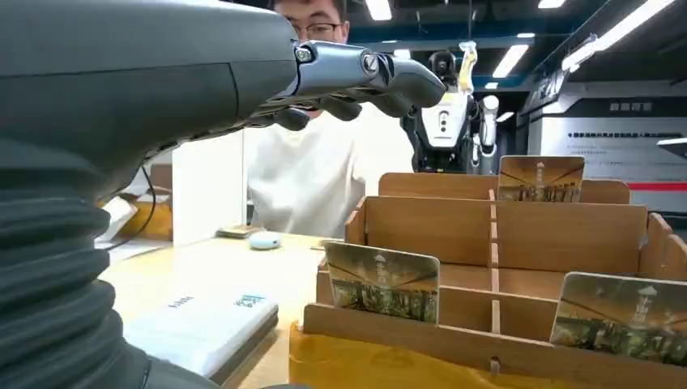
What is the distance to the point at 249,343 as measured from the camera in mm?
257

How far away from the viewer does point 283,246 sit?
61.3 centimetres
